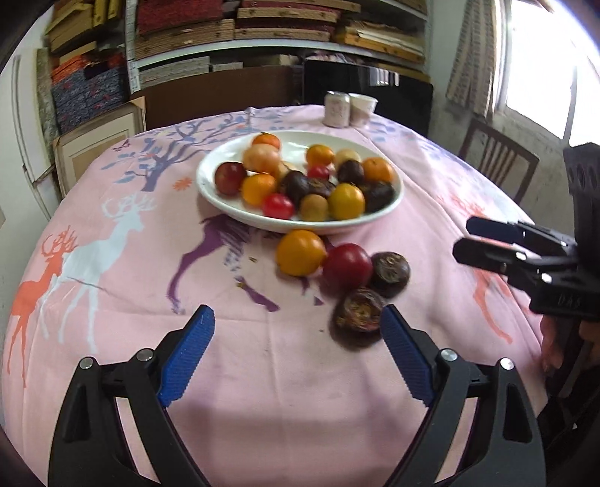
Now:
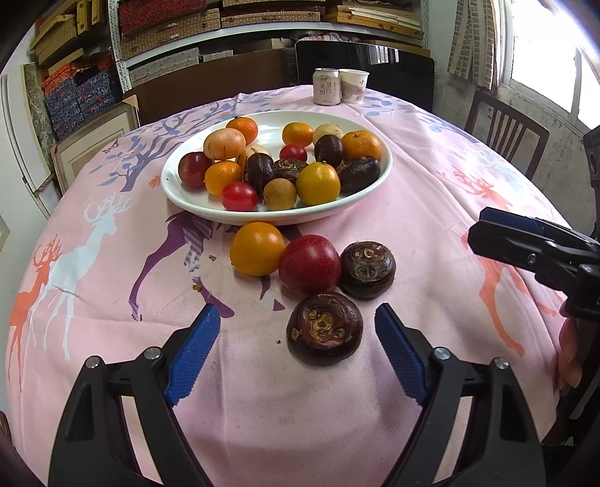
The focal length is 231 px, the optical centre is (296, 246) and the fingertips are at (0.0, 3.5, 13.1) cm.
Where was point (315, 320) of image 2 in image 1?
[356, 310]
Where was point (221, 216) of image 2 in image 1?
[264, 223]
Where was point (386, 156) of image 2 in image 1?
[398, 182]
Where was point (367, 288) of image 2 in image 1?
[390, 288]
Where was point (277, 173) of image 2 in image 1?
[310, 189]
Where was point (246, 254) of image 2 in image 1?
[294, 256]
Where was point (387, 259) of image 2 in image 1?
[405, 265]
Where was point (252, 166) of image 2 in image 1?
[291, 181]
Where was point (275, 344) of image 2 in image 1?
[318, 332]
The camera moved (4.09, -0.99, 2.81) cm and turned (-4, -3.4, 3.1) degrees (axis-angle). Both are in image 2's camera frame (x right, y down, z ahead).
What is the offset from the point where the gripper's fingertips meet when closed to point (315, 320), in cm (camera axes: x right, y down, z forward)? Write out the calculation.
Same point in image 1: (356, 310)
Lens distortion: small
Without the rotation = (356, 310) rotated by (4, 3.4, -3.1) degrees = (373, 290)
Parallax in x = 373 - 315 = 58 px
Pixels from centre = 373 - 296 = 77 px
Depth = (focal length · move right - pixels from centre · move ahead) / parallax = (231 · 4.09 - 77 · 2.81) / 58 = (944.79 - 216.37) / 58 = 728.42 / 58 = 12.6 cm
Right of the camera ≈ 1.1 cm
Down from the camera ≈ 4.2 cm
Offset = (right, down, depth) - fingertips = (1.1, 4.2, 12.6) - (0.0, 3.5, 13.1) = (1.1, 0.7, -0.5) cm
Between the fingers? yes
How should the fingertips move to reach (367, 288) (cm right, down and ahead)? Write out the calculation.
Same point in image 1: (390, 288)
Lens distortion: too large to triangulate
Depth ≈ 13.7 cm
Right of the camera ≈ 4.4 cm
Down from the camera ≈ 2.6 cm
Offset = (right, down, depth) - fingertips = (4.4, 2.6, 13.7) - (0.0, 3.5, 13.1) = (4.4, -0.9, 0.6) cm
Between the fingers? maybe
